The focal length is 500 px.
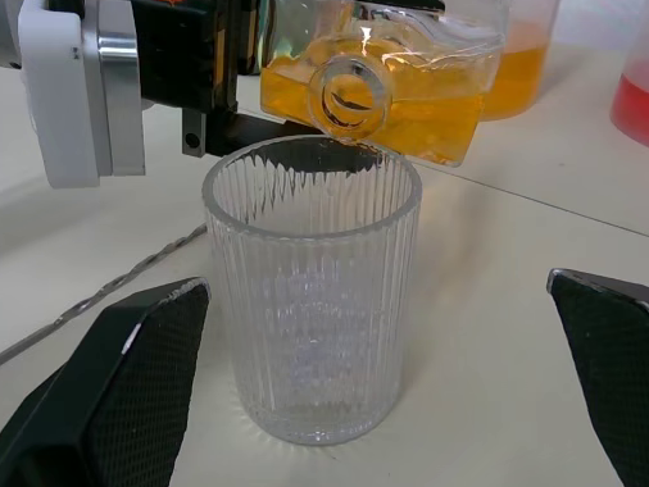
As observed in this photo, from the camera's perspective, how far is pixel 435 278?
0.255 metres

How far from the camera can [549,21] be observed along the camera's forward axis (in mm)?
424

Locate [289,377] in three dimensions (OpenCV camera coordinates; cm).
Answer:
(-1.2, 4.6, 17.1)

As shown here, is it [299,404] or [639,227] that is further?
[639,227]

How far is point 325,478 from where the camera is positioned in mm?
170

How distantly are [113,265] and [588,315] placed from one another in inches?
9.47

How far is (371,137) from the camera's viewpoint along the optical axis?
0.619 feet

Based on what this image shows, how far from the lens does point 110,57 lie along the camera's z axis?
0.415 ft

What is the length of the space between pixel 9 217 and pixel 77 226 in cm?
4.9

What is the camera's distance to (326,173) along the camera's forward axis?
0.188m

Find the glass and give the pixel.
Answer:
(311, 297)

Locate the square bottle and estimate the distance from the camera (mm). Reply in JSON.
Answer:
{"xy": [395, 71], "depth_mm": 178}

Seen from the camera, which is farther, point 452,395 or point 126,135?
point 452,395

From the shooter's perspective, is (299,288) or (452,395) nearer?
(299,288)

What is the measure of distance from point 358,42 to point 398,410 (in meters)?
0.137

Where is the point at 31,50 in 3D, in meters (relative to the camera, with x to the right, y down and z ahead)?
(-0.070, -0.046, 0.120)

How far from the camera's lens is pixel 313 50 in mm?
182

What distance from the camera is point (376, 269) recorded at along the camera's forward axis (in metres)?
0.156

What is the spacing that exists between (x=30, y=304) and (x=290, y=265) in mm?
170
